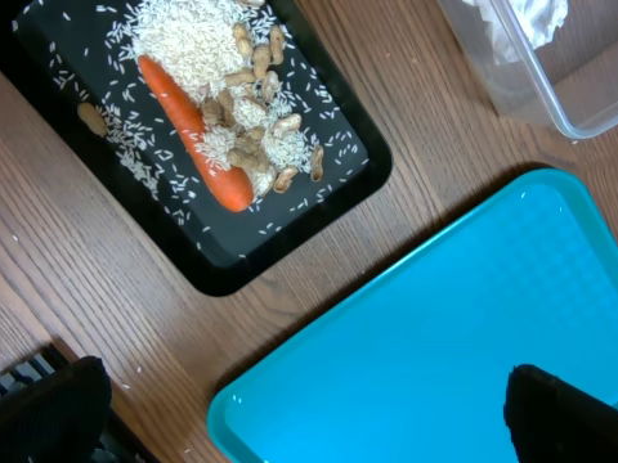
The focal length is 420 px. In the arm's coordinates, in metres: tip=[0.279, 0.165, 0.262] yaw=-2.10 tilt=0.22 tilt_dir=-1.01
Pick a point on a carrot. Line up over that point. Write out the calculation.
Carrot: pixel (228, 184)
Where the gripper would land: (275, 191)
Gap right in the image ≈ -0.036 m
Gap up in the image ≈ 0.009 m
Image right, in the arm's axes = (cos(yaw), sin(yaw)) = (cos(-2.10), sin(-2.10)) = (-0.505, -0.863)
Image up, in the arm's axes = (-sin(yaw), cos(yaw)) = (0.863, -0.505)
Move = gap right × image right + gap up × image up = -0.036 × (-0.505, -0.863) + 0.009 × (0.863, -0.505) = (0.026, 0.027) m
Goal = tip + move = (0.279, 0.165) + (0.026, 0.027) = (0.305, 0.192) m
Length of the move = √(0.026² + 0.027²) = 0.037 m
Lined up to begin with (within 0.02 m)? 0.037 ≥ 0.02, so no
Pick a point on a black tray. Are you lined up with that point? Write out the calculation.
Black tray: pixel (223, 256)
Where the gripper would land: (275, 191)
Gap right in the image ≈ -0.046 m
Gap up in the image ≈ -0.058 m
Image right, in the arm's axes = (cos(yaw), sin(yaw)) = (cos(-2.10), sin(-2.10)) = (-0.505, -0.863)
Image up, in the arm's axes = (-sin(yaw), cos(yaw)) = (0.863, -0.505)
Move = gap right × image right + gap up × image up = -0.046 × (-0.505, -0.863) + (-0.058) × (0.863, -0.505) = (-0.027, 0.069) m
Goal = tip + move = (0.279, 0.165) + (-0.027, 0.069) = (0.252, 0.234) m
Length of the move = √((-0.027)² + 0.069²) = 0.074 m
Lined up (within 0.02 m)? 0.074 ≥ 0.02, so no
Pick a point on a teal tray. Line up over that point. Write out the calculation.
Teal tray: pixel (515, 293)
Where the gripper would land: (275, 191)
Gap right in the image ≈ 0.228 m
Gap up in the image ≈ -0.101 m
Image right, in the arm's axes = (cos(yaw), sin(yaw)) = (cos(-2.10), sin(-2.10)) = (-0.505, -0.863)
Image up, in the arm's axes = (-sin(yaw), cos(yaw)) = (0.863, -0.505)
Move = gap right × image right + gap up × image up = 0.228 × (-0.505, -0.863) + (-0.101) × (0.863, -0.505) = (-0.202, -0.146) m
Goal = tip + move = (0.279, 0.165) + (-0.202, -0.146) = (0.077, 0.019) m
Length of the move = √((-0.202)² + (-0.146)²) = 0.249 m
Lined up to begin with (within 0.02 m)? 0.249 ≥ 0.02, so no
